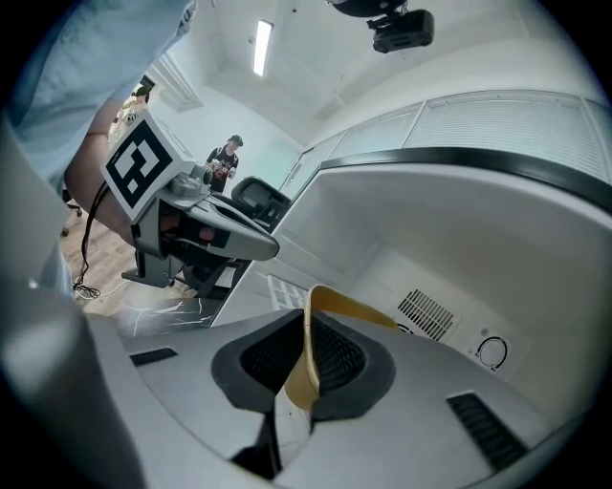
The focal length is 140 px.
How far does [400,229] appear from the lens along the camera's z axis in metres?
0.183

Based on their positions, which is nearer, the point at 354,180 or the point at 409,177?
the point at 409,177

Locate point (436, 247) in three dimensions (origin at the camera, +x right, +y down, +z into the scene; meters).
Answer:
(0.157, 0.008, 0.140)

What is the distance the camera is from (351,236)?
0.283 m

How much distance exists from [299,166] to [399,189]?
3118 mm

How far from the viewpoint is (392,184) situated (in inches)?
4.65

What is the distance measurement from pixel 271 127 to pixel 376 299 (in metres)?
4.087

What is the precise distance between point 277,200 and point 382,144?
0.928 metres

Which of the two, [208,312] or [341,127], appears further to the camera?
[341,127]

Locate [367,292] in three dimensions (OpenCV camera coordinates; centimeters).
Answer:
(12.8, 10.8, 28.2)

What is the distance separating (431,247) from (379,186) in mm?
107

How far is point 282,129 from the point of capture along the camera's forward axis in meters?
3.028

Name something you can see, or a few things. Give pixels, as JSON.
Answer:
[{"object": "yellow container", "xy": [300, 383]}]

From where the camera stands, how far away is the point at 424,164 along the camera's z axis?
79 mm

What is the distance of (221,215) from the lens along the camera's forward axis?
0.140 m

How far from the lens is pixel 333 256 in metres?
0.291

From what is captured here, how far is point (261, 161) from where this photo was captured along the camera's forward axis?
126.07 inches

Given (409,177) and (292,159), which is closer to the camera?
(409,177)
